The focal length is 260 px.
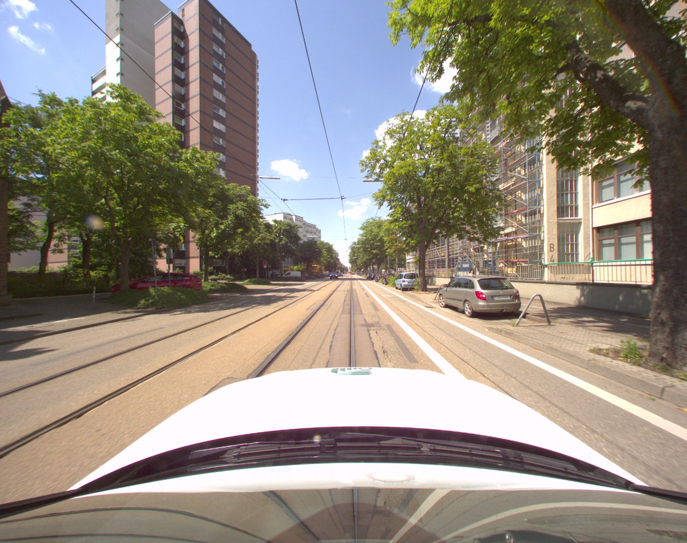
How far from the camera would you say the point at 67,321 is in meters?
8.65

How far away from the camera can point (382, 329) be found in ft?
22.2

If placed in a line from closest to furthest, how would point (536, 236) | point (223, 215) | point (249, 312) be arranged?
point (249, 312) → point (536, 236) → point (223, 215)

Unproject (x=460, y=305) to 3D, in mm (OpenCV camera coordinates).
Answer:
(4410, 1387, 10137)

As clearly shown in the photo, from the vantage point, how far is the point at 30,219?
704 inches

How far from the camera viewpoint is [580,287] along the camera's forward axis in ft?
32.8

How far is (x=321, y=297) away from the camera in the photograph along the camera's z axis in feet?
52.8

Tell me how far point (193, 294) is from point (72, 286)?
859 cm

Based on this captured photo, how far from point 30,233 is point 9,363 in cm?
2179

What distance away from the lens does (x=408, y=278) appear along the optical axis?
21.8 meters

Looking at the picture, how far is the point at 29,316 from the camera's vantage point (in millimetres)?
8749

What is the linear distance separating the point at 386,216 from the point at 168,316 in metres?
15.3

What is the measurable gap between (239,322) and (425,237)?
13053 mm

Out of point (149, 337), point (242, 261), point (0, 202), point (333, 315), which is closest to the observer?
point (149, 337)

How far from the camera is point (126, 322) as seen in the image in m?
9.18

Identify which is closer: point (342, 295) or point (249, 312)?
point (249, 312)

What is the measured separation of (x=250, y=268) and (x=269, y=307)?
3367cm

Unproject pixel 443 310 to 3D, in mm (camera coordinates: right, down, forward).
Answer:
(4120, 1729, 11178)

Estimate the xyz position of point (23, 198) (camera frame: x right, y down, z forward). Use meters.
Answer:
(-18.65, -4.05, 14.75)

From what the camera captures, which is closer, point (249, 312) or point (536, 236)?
point (249, 312)

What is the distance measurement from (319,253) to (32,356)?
217ft

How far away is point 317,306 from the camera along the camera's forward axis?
1185 centimetres

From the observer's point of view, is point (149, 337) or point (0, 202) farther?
point (0, 202)
